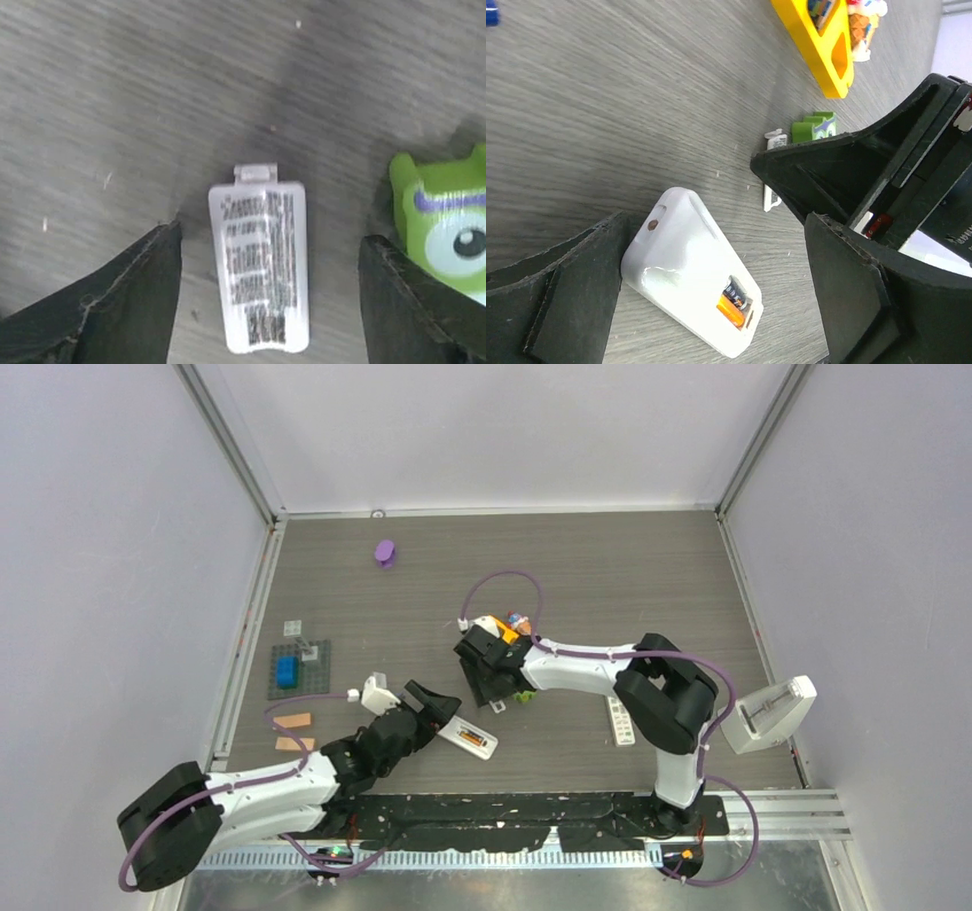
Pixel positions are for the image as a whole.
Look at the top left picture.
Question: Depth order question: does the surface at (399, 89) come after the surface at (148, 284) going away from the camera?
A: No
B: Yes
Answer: B

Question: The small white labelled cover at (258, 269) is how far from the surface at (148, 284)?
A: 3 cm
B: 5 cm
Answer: B

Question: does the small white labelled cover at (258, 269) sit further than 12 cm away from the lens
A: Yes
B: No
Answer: A

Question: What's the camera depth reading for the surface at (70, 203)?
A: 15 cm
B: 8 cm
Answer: A

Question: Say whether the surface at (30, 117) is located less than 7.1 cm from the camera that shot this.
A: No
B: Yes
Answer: A

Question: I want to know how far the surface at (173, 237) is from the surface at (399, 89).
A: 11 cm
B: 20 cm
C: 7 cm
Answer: C

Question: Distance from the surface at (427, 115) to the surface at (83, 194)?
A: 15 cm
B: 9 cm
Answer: B

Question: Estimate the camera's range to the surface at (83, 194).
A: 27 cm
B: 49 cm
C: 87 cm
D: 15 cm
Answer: D

